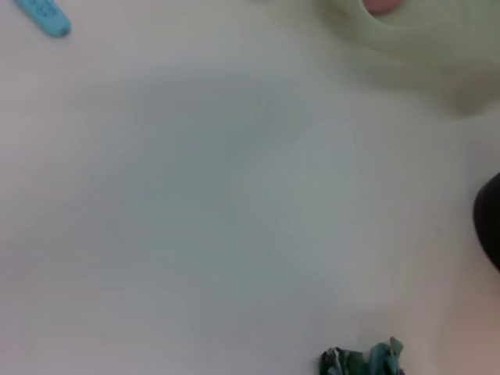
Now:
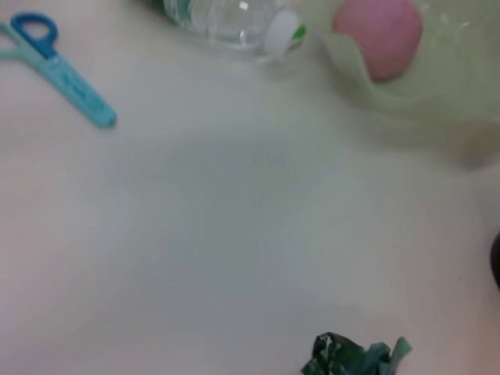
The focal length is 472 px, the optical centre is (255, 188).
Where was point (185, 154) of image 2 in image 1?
[149, 76]
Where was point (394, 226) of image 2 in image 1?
[376, 173]
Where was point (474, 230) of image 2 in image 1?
[460, 183]
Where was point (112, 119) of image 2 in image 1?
[65, 29]
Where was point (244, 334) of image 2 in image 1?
[205, 279]
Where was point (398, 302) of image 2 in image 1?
[374, 254]
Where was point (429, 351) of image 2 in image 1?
[402, 306]
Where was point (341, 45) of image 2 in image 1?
out of view
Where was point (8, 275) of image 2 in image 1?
out of view
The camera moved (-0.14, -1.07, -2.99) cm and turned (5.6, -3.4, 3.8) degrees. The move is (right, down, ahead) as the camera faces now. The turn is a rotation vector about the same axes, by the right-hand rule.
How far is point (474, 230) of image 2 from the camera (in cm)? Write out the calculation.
Match in image 1: (460, 183)
Lens distortion: small
Corrected for the turn = (460, 183) rotated by (-5.6, 3.4, -3.8) degrees = (495, 215)
Shift in x = 495 - 474 = 21 px
Pixels from centre = 495 - 255 = 240 px
Depth = (focal length * move right - pixels from centre * move ahead) / shift = (472 * (-0.14) - 240 * (-2.99)) / 21 = (-66.08 - (-717.6)) / 21 = 651.52 / 21 = 31.0 cm
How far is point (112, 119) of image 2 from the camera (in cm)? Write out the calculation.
Match in image 1: (65, 29)
Lens distortion: small
Corrected for the turn = (65, 29) rotated by (-5.6, 3.4, -3.8) degrees = (93, 93)
Shift in y = 93 - 119 = -26 px
Pixels from centre = 93 - 188 = -95 px
Depth = (focal length * move down - pixels from centre * move ahead) / shift = (472 * (-1.07) - (-95) * (-2.99)) / (-26) = (-505.04 - 284.05) / (-26) = -789.09 / (-26) = 30.3 cm
